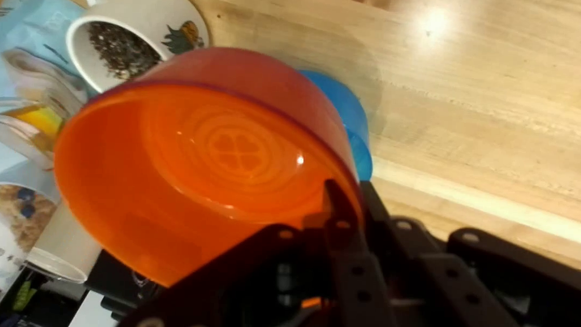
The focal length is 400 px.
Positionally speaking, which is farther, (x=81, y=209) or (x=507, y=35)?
(x=507, y=35)

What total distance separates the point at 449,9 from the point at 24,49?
11.02 inches

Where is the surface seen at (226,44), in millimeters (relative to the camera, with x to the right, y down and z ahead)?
(-48, -89, 293)

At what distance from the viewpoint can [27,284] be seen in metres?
5.52

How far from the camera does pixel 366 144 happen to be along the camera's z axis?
0.901 feet

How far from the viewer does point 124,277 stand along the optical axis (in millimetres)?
2732

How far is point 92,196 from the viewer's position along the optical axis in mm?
179

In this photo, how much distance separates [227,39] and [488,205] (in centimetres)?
25.9

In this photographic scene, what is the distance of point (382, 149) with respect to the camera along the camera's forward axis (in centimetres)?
33.3

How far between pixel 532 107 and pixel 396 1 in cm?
11.4

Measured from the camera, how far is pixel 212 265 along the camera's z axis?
0.10 m

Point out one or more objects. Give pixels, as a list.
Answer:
- blue bowl (348, 115)

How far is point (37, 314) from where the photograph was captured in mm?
5160

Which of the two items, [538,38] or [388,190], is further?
[388,190]

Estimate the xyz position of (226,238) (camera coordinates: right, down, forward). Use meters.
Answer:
(-0.035, 0.042, 0.219)

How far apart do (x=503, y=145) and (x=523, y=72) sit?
6.5 centimetres

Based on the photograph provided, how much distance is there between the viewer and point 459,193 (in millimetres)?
347

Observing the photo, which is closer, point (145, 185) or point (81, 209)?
point (81, 209)
